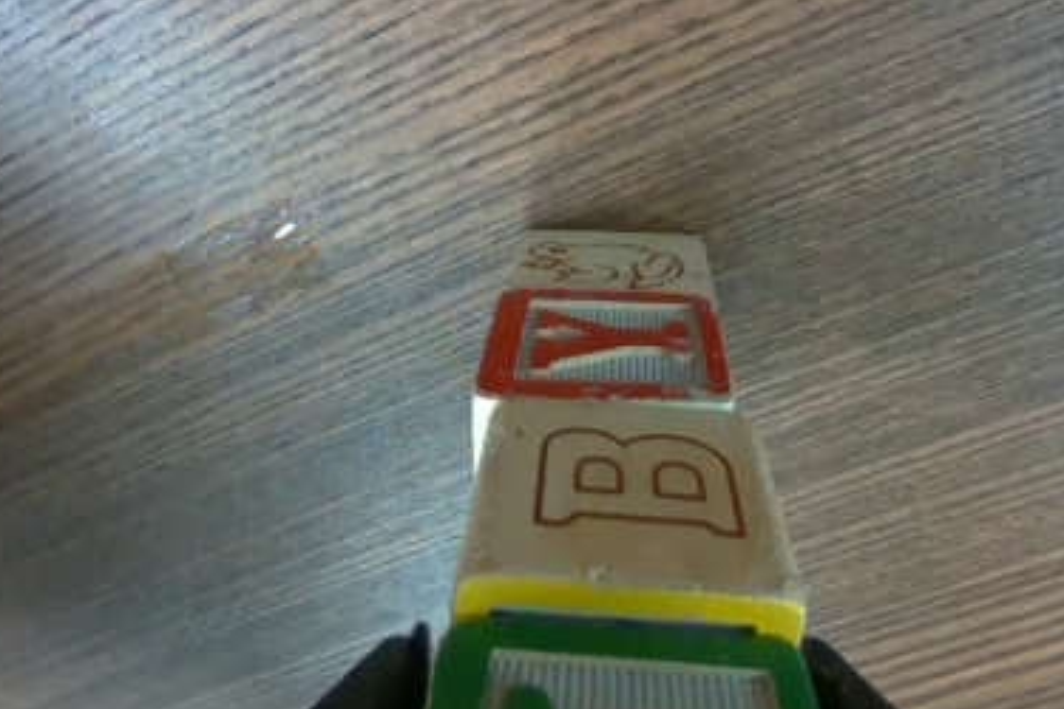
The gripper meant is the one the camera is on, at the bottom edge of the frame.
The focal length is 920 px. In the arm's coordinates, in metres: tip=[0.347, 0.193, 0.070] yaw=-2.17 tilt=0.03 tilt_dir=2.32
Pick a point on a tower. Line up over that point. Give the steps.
Tower: pixel (602, 503)
Going straight down, the gripper lands at: (611, 341)
Error right in the image ≈ 0.001 m
Error up in the image ≈ 0.022 m (measured in the arm's xy plane; from this camera angle, the point appears below the landing spot)
Image right, in the arm's axes = (cos(yaw), sin(yaw)) = (cos(-2.17), sin(-2.17)) = (-0.564, -0.826)
Image up, in the arm's axes = (-sin(yaw), cos(yaw)) = (0.826, -0.564)
Move = error right × image right + error up × image up = 0.001 × (-0.564, -0.826) + 0.022 × (0.826, -0.564) = (0.018, -0.013) m
Goal = tip + move = (0.347, 0.193) + (0.018, -0.013) = (0.365, 0.180) m
Distance to move = √(0.018² + (-0.013)²) = 0.022 m
Lined up already (within 0.02 m)? 0.022 ≥ 0.02, so no
